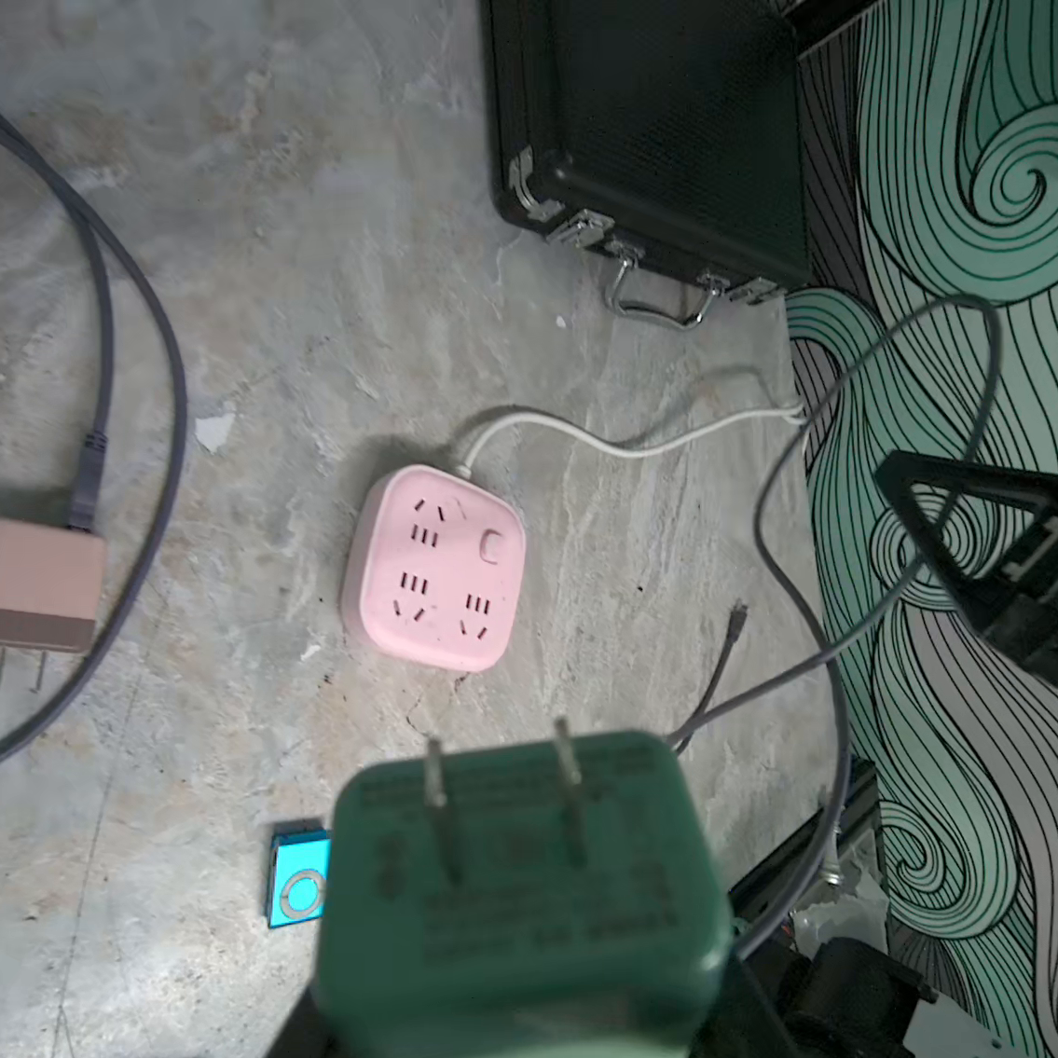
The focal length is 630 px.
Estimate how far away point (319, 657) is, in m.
0.332
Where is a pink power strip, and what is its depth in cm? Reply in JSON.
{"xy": [433, 576], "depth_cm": 34.0}
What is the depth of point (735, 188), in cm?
46.9
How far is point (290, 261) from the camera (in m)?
0.330
